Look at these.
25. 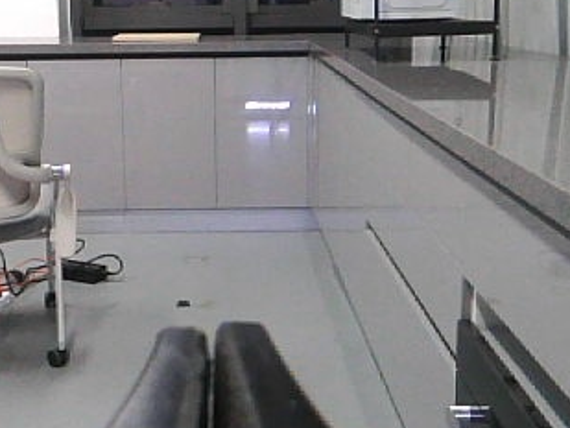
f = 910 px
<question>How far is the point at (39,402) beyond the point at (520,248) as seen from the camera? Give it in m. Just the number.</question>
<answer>0.93</answer>
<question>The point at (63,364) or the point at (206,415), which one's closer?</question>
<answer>point at (206,415)</answer>
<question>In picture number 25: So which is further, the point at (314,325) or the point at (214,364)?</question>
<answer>point at (314,325)</answer>
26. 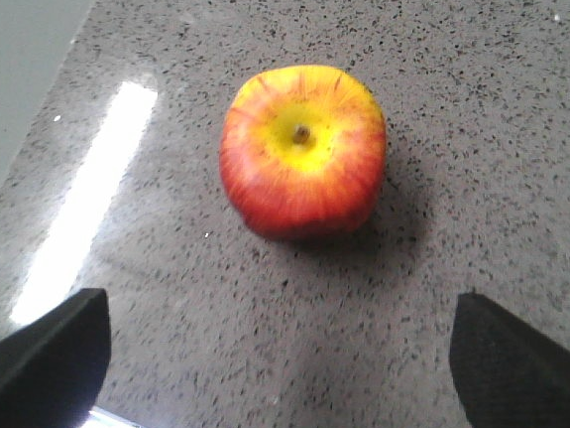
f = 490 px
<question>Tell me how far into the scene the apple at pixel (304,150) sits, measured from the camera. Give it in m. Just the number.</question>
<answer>0.17</answer>
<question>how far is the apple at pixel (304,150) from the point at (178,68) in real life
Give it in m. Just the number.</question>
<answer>0.11</answer>
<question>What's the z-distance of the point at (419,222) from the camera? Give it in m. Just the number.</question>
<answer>0.22</answer>
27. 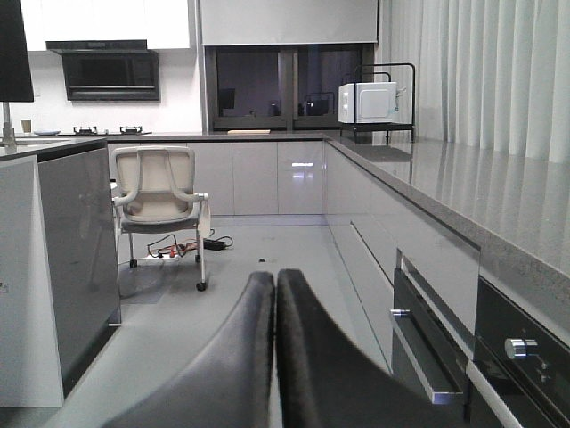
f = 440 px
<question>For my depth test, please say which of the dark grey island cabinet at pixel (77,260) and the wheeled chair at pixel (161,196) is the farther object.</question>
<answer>wheeled chair</answer>
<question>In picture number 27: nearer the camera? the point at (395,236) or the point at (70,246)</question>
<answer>point at (395,236)</answer>
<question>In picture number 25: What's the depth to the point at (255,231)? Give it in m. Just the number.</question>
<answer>4.01</answer>
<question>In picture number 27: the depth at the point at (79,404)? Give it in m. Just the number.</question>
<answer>1.46</answer>
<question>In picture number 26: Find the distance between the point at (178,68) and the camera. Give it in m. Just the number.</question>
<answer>0.25</answer>
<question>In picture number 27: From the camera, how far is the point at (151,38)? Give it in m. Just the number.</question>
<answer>4.17</answer>
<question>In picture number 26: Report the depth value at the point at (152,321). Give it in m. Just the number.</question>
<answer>0.22</answer>
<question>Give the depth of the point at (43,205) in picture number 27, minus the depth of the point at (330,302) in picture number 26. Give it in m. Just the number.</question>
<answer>1.31</answer>
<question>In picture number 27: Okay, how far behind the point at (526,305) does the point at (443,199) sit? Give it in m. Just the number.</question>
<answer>0.36</answer>
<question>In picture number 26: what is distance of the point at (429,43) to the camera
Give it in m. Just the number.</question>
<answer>0.24</answer>
